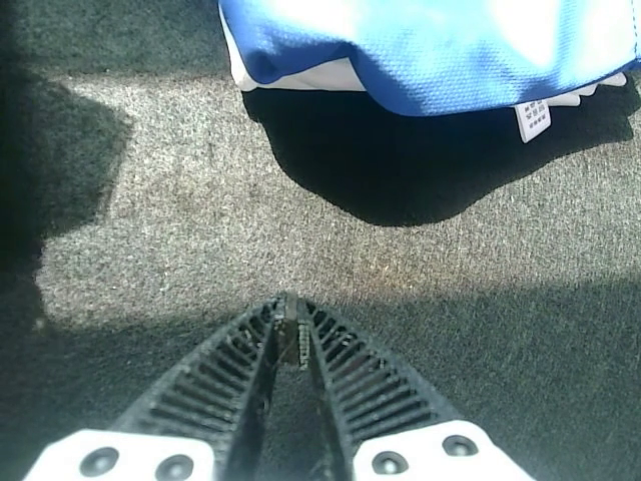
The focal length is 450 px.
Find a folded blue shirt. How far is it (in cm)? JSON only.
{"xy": [421, 51], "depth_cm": 13.4}
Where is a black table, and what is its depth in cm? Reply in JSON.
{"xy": [151, 180], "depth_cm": 16.1}
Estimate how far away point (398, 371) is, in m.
0.099
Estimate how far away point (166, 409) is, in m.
0.087
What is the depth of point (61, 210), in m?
0.153
